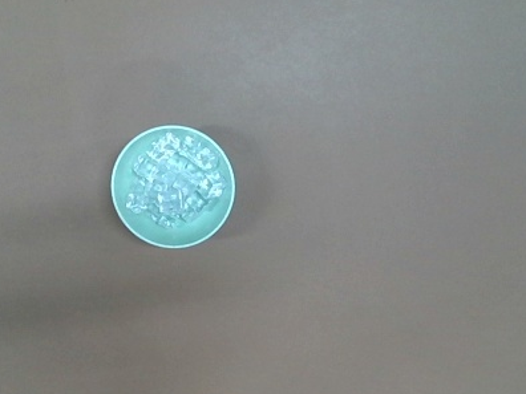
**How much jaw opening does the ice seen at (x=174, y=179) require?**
Just about 102 millimeters.

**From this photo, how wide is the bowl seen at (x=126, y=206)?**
Just about 135 millimeters.

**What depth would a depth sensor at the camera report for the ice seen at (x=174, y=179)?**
578 millimeters from the camera.

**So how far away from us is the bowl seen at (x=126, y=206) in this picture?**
It's 576 millimeters away.

